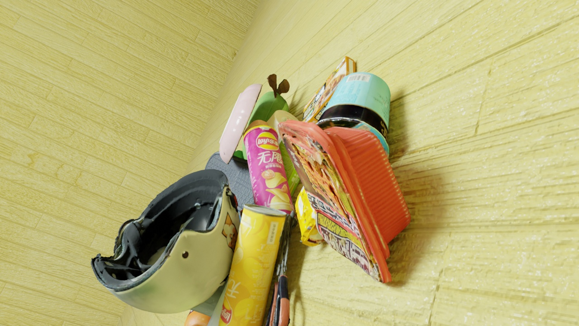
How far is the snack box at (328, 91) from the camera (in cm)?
82.5
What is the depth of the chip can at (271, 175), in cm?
77.3
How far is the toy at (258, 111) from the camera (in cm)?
105.3
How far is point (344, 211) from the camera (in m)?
0.43
